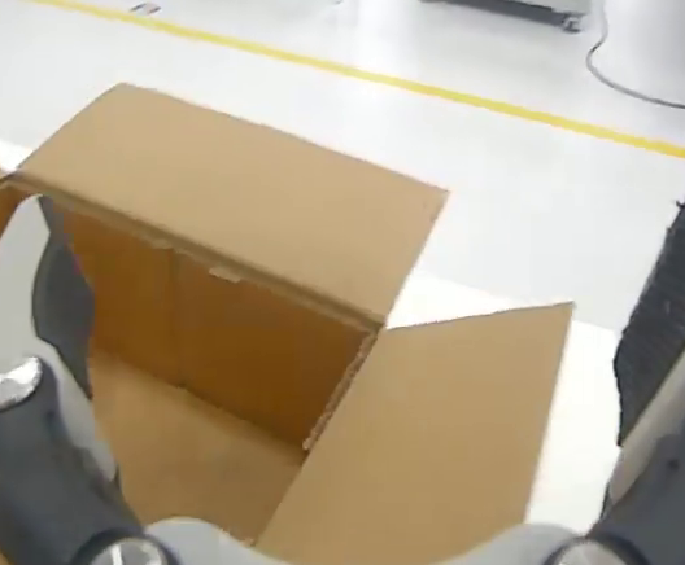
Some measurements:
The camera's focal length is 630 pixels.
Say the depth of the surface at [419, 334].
36.5 cm
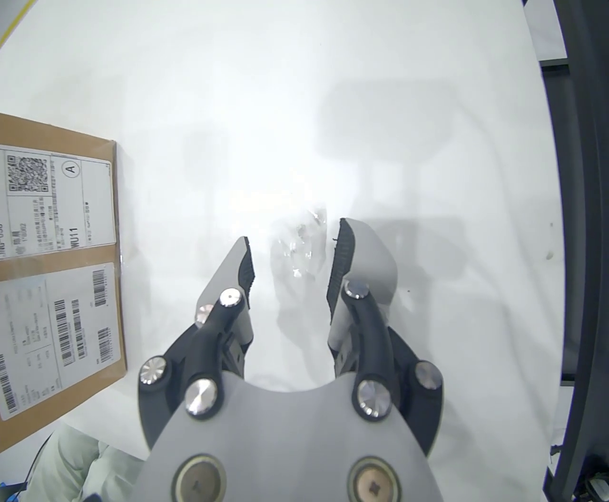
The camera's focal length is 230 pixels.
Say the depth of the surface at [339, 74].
12.6 cm
